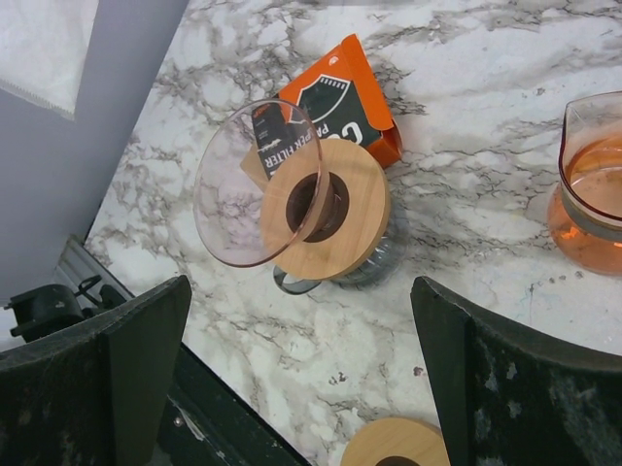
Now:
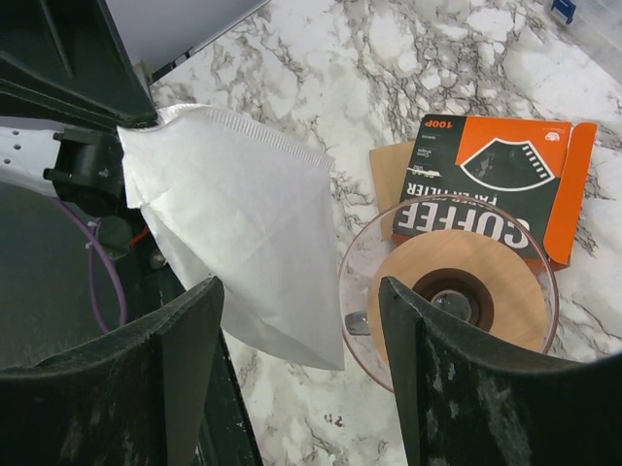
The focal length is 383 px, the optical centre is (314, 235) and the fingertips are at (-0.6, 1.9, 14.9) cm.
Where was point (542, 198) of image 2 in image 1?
[352, 100]
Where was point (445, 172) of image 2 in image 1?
[283, 135]
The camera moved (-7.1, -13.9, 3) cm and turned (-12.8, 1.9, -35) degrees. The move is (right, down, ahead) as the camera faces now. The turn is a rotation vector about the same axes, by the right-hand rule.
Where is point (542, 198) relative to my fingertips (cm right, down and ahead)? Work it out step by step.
Match in image 1: (352, 100)
Lens distortion: small
Corrected for the turn = (352, 100) rotated by (12.8, -1.9, 35) degrees = (447, 50)
Disparity in y = 50 - 198 = -148 px
Pixels from centre = 50 - 235 = -185 px
Depth = (focal length * move down - pixels from centre * move ahead) / disparity = (383 * (-13.9) - (-185) * 3) / (-148) = (-5323.7 - (-555)) / (-148) = -4768.7 / (-148) = 32.2 cm
Right of the camera ~ 19.5 cm
Down from the camera ~ -3.2 cm
From the fingertips = (right, down, depth) - fingertips = (19.5, -3.2, 32.2) - (-0.6, 1.9, 14.9) = (20.1, -5.1, 17.3) cm
Between the fingers? no
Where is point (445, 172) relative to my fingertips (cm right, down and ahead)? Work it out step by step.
Match in image 1: (283, 135)
Lens distortion: small
Corrected for the turn = (283, 135) rotated by (12.8, -1.9, 35) degrees = (363, 38)
Disparity in y = 38 - 172 = -134 px
Pixels from centre = 38 - 235 = -197 px
Depth = (focal length * move down - pixels from centre * move ahead) / disparity = (383 * (-13.9) - (-197) * 3) / (-134) = (-5323.7 - (-591)) / (-134) = -4732.7 / (-134) = 35.3 cm
Right of the camera ~ 12.2 cm
Down from the camera ~ -5.9 cm
From the fingertips = (right, down, depth) - fingertips = (12.2, -5.9, 35.3) - (-0.6, 1.9, 14.9) = (12.8, -7.8, 20.4) cm
Between the fingers? no
